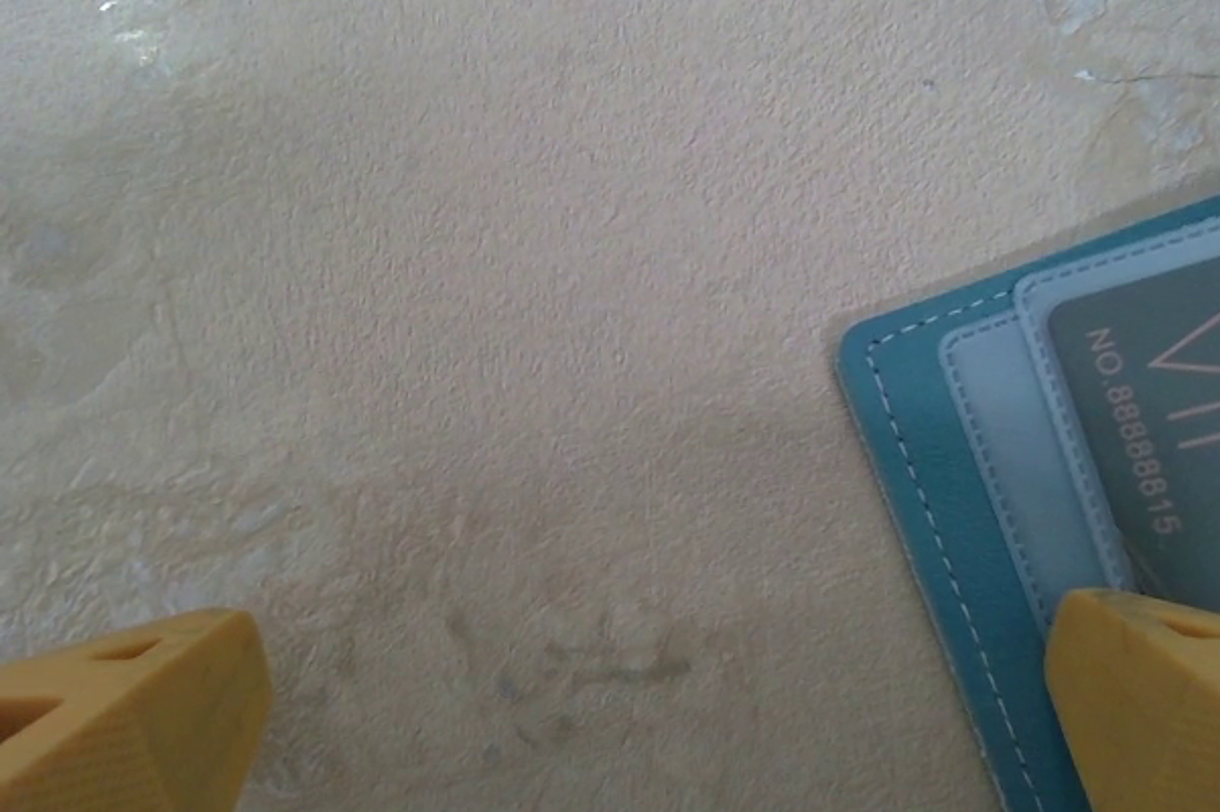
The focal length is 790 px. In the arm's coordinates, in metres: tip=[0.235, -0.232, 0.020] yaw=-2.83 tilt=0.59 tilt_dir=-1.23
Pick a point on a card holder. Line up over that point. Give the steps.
Card holder: at (955, 534)
Where the gripper would land: (649, 623)
Gap right in the picture ≈ 0.037 m
Gap up in the picture ≈ 0.012 m
Picture right, in the arm's axes = (cos(yaw), sin(yaw)) = (cos(-2.83), sin(-2.83)) = (-0.952, -0.307)
Picture up, in the arm's axes = (-sin(yaw), cos(yaw)) = (0.307, -0.952)
Move = gap right * picture right + gap up * picture up = 0.037 * (-0.952, -0.307) + 0.012 * (0.307, -0.952) = (-0.032, -0.023) m
Goal = tip + move = (0.235, -0.232) + (-0.032, -0.023) = (0.203, -0.255) m
Distance to move = sqrt((-0.032)^2 + (-0.023)^2) = 0.039 m
Lined up before moving (within 0.02 m)? 0.039 >= 0.02, so no
